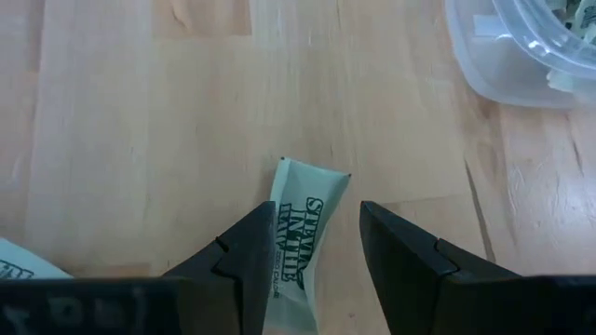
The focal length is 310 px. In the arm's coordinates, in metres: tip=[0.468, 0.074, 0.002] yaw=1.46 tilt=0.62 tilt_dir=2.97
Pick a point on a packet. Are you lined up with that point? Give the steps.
Packet: pixel (309, 186)
Spot straight below the gripper: (324, 219)
Gap right in the picture ~ -0.005 m
Gap up in the picture ~ 0.012 m
Picture right, in the arm's axes = (cos(yaw), sin(yaw)) = (cos(1.46), sin(1.46)) = (0.111, 0.994)
Picture up, in the arm's axes = (-sin(yaw), cos(yaw)) = (-0.994, 0.111)
Move = gap right * picture right + gap up * picture up = -0.005 * (0.111, 0.994) + 0.012 * (-0.994, 0.111) = (-0.012, -0.004) m
New position = tip + move = (0.468, 0.074) + (-0.012, -0.004) = (0.456, 0.070) m
Distance to move = sqrt((-0.012)**2 + (-0.004)**2) = 0.013 m
Lined up (within 0.02 m)? 0.013 < 0.02, so yes
